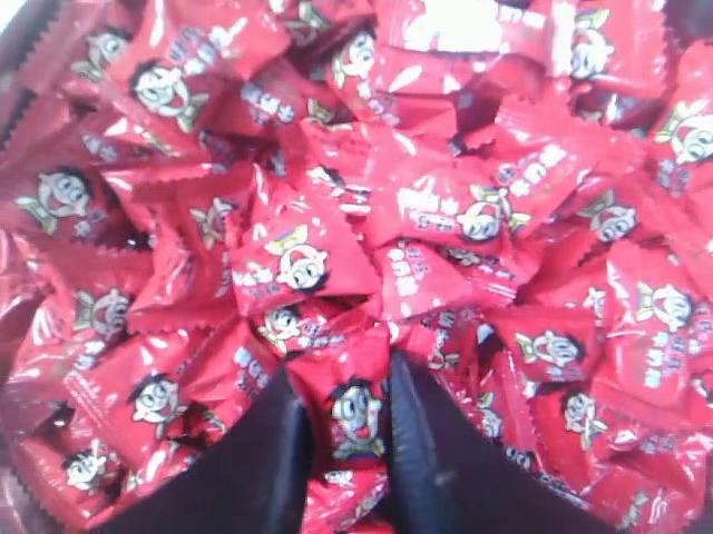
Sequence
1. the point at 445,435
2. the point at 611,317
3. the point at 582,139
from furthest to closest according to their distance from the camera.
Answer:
the point at 611,317 → the point at 582,139 → the point at 445,435

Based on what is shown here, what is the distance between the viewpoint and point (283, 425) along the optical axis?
0.278 feet

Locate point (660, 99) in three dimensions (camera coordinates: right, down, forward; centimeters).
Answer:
(7.5, -3.5, 13.6)

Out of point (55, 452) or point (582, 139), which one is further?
point (55, 452)

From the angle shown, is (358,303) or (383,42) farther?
(358,303)

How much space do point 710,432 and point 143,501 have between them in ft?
0.495

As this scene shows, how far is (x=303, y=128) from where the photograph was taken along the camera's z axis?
0.133 metres

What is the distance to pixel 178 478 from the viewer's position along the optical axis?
7.0 centimetres

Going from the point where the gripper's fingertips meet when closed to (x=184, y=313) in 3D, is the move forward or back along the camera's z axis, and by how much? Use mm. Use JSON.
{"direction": "forward", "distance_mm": 22}

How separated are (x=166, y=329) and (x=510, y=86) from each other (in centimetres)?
10.4

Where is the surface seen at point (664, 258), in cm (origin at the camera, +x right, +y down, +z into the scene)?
(8.2, 0.4, 14.6)

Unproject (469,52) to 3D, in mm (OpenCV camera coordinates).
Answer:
(25, -42, 120)

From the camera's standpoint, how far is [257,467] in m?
0.073

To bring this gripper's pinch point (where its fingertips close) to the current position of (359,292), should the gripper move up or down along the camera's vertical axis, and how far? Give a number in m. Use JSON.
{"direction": "up", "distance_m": 0.020}

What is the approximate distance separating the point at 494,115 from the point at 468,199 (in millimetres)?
23

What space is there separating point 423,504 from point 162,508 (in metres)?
0.035

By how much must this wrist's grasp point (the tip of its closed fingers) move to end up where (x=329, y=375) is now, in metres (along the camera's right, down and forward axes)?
(-0.004, -0.009, -0.025)

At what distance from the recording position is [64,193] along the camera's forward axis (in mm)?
130

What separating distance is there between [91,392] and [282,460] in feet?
0.273

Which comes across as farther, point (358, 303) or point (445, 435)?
point (358, 303)

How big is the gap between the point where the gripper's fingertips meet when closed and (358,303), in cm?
3.4

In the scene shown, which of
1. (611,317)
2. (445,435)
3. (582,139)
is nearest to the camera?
(445,435)

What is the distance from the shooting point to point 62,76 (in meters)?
0.128

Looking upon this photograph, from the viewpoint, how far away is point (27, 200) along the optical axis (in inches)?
4.93

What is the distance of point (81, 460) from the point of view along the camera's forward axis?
0.507ft

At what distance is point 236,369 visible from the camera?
14.6cm

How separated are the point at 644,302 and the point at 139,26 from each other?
13.8 centimetres
